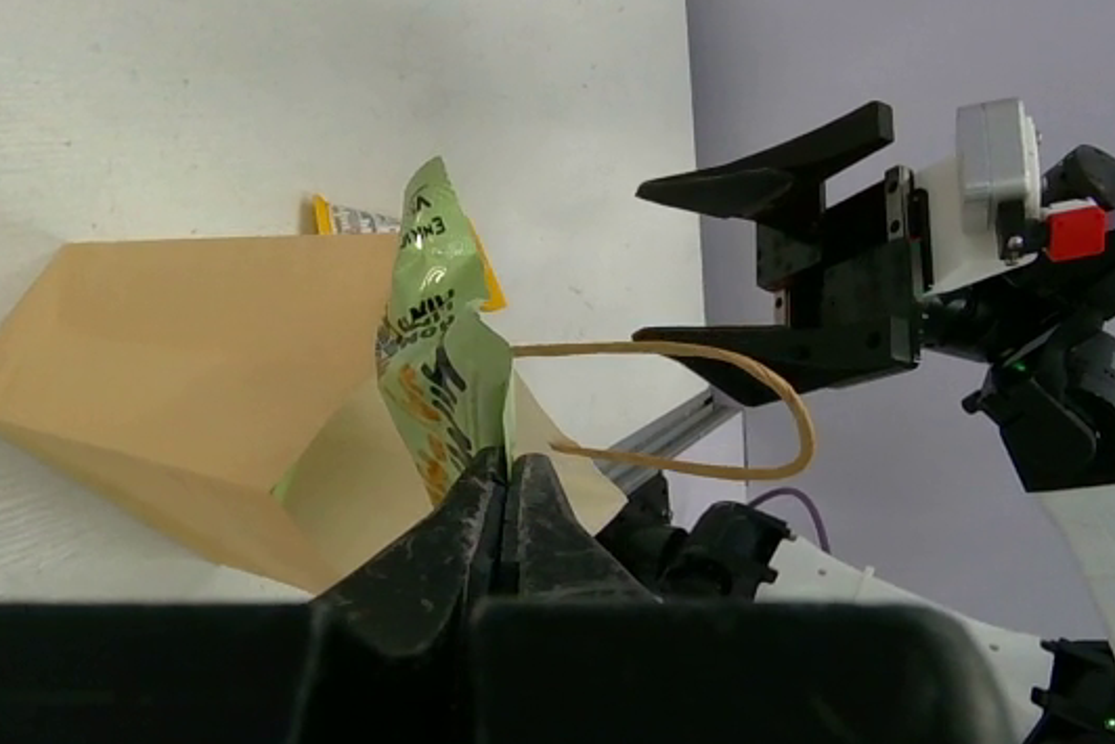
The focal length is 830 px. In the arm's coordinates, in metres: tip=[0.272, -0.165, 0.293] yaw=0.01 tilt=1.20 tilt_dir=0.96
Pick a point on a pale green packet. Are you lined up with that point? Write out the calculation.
Pale green packet: pixel (445, 367)
Where the gripper would land if lowered vertically: (56, 423)
Gap right in the image ≈ -0.005 m (measured in the arm's xy plane; from this camera angle, the point appears right of the landing spot)
Gap up in the image ≈ 0.018 m
Image right, in the arm's axes = (cos(yaw), sin(yaw)) = (cos(0.01), sin(0.01)) = (1.000, 0.010)
Image up, in the arm's axes = (-sin(yaw), cos(yaw)) = (-0.010, 1.000)
Move = gap right * image right + gap up * image up = -0.005 * (1.000, 0.010) + 0.018 * (-0.010, 1.000) = (-0.005, 0.018) m
Target = tip + move = (0.272, -0.165) + (-0.005, 0.018) = (0.267, -0.147) m
Distance to move = sqrt((-0.005)^2 + 0.018^2) = 0.019 m
Lined up (within 0.02 m)? 0.019 < 0.02, so yes
